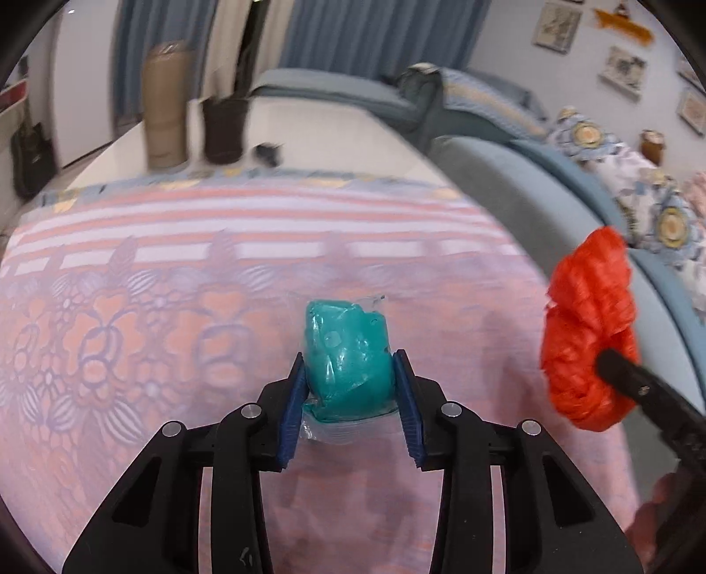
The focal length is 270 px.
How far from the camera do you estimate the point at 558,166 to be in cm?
74.7

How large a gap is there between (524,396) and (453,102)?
1.04 meters

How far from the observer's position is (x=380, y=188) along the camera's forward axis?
0.35 metres

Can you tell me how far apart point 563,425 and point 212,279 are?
1.062 feet

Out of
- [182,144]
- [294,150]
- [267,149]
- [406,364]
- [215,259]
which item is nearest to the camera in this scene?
[406,364]

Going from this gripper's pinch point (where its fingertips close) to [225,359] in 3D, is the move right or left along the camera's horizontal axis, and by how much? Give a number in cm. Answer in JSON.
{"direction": "left", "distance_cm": 7.9}

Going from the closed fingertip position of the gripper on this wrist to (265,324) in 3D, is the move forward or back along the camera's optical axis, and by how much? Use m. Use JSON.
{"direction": "forward", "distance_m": 0.047}

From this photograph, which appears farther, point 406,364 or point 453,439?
point 406,364

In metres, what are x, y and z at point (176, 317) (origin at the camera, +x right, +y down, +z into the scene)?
(-0.122, 0.018, 0.160)

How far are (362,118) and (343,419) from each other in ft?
2.74

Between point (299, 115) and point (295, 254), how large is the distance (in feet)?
1.85

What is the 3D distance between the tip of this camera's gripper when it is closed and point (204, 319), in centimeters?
10.8

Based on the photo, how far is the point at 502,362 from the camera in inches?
7.90

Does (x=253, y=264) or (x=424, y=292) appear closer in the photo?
(x=253, y=264)

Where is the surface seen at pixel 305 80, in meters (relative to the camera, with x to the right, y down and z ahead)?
(-0.217, -0.981, 0.966)

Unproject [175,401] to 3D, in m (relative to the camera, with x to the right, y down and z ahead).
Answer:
(-0.103, 0.064, 0.125)

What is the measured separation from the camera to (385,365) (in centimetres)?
10.7

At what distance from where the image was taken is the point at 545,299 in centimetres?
27.6

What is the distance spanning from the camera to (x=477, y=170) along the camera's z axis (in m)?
0.75

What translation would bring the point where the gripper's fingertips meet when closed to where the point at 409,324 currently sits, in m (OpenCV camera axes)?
(0.044, -0.010, 0.075)

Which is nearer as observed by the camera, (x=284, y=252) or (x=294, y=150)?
(x=284, y=252)

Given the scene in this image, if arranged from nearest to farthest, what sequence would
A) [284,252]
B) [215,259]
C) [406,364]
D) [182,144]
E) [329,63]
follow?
1. [406,364]
2. [215,259]
3. [284,252]
4. [182,144]
5. [329,63]

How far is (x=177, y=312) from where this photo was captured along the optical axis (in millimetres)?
163

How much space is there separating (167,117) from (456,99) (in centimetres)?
98.0

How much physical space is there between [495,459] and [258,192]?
31.0 cm

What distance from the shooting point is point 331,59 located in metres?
1.45

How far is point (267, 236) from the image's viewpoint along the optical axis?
23.6 cm
